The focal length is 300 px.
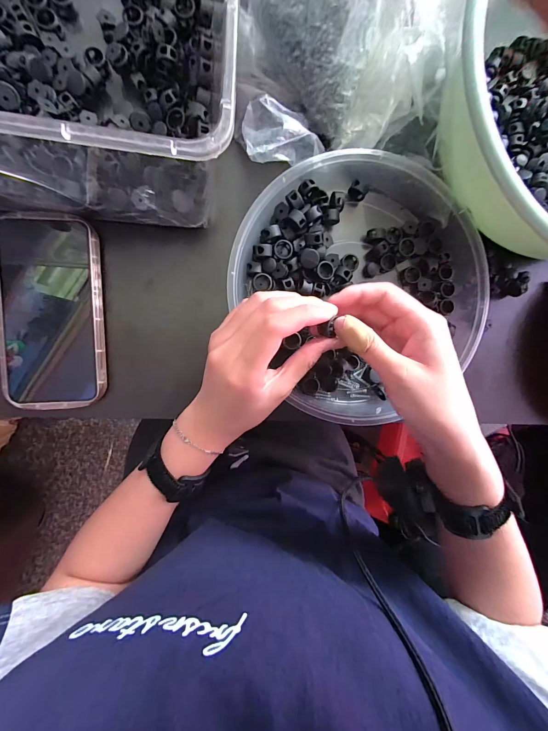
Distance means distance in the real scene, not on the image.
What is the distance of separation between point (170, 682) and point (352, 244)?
14.09 inches

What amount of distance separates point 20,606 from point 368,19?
53.6cm

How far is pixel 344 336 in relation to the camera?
21.6 cm

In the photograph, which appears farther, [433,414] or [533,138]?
[533,138]

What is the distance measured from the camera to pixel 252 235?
262 mm

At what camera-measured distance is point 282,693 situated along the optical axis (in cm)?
16.8

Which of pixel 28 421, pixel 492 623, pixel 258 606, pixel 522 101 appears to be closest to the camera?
pixel 258 606

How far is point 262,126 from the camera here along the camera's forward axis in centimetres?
23.0

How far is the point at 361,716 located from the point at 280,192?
1.167ft

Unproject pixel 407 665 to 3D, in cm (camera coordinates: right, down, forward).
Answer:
(8.6, 19.2, 19.5)

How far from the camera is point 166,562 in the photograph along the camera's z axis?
25.4 centimetres

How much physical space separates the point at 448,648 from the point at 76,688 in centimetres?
24.8

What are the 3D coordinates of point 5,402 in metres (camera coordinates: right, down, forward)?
(-0.222, 0.031, 0.252)

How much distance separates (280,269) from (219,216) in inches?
3.20

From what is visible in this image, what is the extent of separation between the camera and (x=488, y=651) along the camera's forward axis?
225mm

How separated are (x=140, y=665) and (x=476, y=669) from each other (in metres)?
0.225

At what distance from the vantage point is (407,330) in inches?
8.36

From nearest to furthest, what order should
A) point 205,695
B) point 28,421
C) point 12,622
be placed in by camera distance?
point 205,695 → point 12,622 → point 28,421

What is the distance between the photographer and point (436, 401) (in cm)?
19.0

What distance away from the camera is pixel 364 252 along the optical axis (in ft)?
1.003

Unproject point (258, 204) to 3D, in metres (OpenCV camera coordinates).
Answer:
(-0.013, -0.132, 0.250)

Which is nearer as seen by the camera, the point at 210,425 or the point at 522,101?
the point at 210,425

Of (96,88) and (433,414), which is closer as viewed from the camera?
(433,414)
